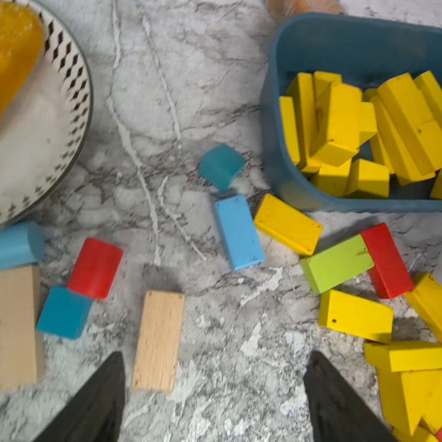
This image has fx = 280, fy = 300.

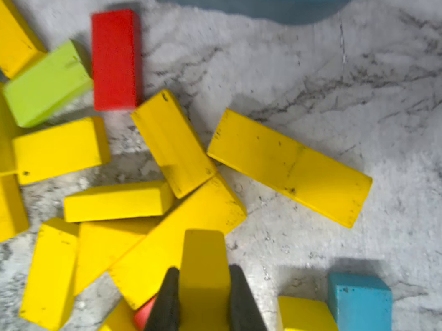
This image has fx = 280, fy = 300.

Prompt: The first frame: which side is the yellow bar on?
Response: right

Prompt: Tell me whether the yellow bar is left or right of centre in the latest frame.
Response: right

